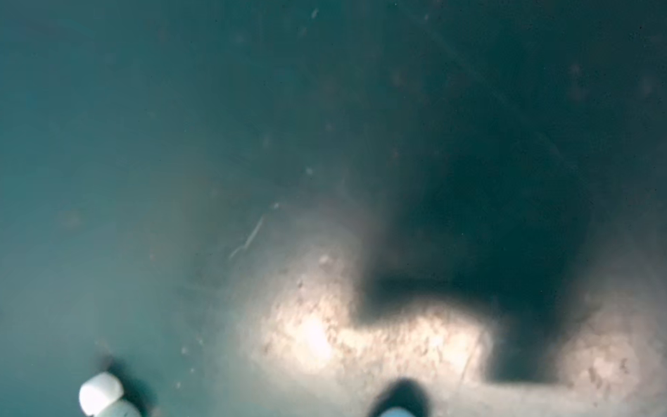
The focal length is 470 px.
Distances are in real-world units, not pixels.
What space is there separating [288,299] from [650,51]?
3.63 inches

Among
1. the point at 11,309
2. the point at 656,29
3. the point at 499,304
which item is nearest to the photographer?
the point at 656,29

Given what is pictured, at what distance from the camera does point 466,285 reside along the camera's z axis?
108 mm

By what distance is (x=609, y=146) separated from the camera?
0.093 metres

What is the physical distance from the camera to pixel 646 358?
99 mm

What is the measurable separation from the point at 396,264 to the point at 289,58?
5.0 cm

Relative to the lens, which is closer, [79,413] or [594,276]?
[594,276]

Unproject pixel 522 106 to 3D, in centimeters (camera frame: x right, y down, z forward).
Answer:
(3.8, -1.8, 9.6)

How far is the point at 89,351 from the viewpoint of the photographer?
0.153m

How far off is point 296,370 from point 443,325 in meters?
0.044

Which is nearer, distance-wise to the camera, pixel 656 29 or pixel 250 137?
pixel 656 29

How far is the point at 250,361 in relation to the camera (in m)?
0.133

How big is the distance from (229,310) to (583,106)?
3.82 inches

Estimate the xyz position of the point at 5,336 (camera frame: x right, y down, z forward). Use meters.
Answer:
(-0.115, 0.042, 0.164)

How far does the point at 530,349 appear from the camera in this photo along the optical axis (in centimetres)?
10.7

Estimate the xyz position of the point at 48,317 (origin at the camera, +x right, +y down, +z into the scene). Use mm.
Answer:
(-94, 34, 155)

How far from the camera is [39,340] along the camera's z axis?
0.522 feet

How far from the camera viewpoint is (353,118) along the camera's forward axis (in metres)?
0.107

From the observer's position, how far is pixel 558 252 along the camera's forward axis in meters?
0.100

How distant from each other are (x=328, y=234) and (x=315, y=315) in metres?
0.022

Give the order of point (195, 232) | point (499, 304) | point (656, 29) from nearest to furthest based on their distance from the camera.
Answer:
point (656, 29), point (499, 304), point (195, 232)

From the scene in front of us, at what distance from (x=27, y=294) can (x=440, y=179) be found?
0.137 metres

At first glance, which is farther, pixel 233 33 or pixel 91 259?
pixel 91 259
